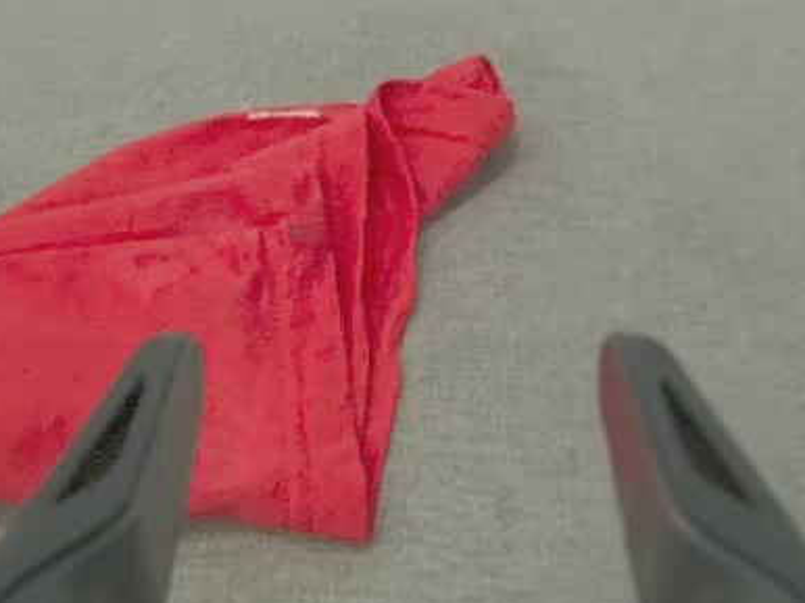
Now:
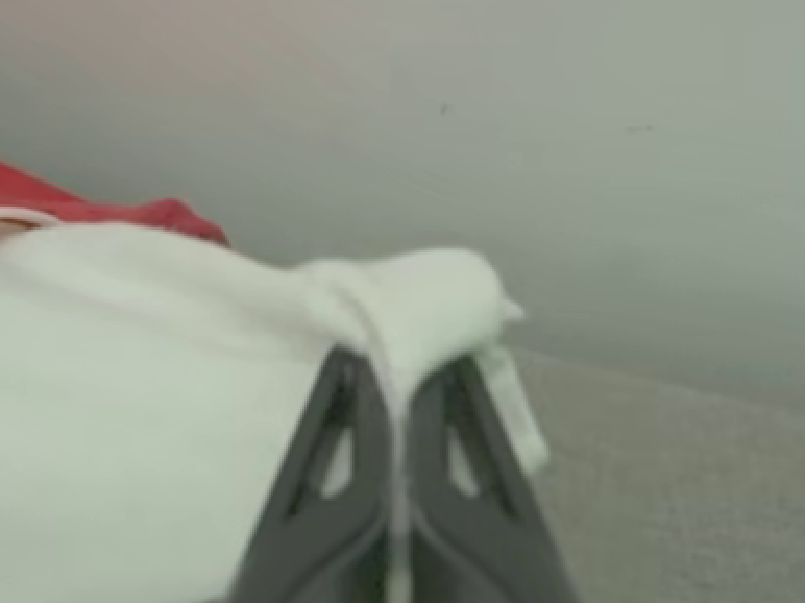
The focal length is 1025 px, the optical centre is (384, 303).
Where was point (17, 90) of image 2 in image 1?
out of view
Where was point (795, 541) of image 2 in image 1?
out of view
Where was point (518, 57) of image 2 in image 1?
out of view
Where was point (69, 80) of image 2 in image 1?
out of view
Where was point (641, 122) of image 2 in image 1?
out of view
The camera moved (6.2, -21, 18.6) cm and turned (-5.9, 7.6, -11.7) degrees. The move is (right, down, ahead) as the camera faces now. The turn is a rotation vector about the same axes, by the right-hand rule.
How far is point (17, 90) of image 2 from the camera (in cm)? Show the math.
Match in image 1: out of view, so can't triangulate
Estimated depth: about 39.6 cm
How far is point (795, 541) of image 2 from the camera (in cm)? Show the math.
Match in image 1: out of view, so can't triangulate
Estimated depth: about 26.0 cm
